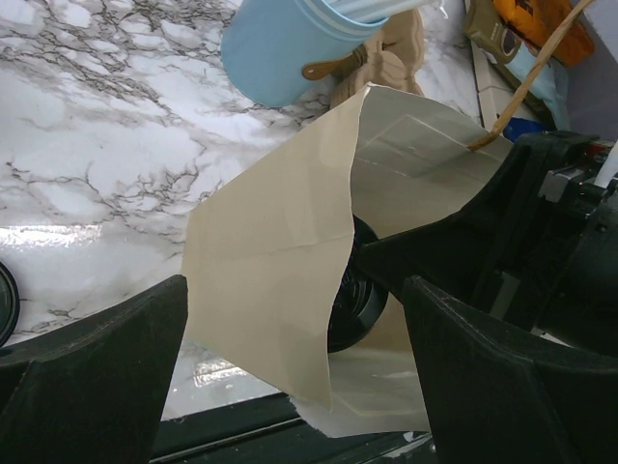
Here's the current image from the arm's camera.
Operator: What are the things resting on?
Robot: They are on a shiny white surface with grey marble-like veins.
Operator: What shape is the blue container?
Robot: Round, like a bucket
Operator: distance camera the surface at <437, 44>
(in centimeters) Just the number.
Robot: 59.0
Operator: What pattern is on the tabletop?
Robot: Marbled
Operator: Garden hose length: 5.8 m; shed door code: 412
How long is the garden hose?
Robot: The garden hose is 5.8 m long.
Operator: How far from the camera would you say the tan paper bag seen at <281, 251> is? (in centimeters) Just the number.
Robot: 16.6
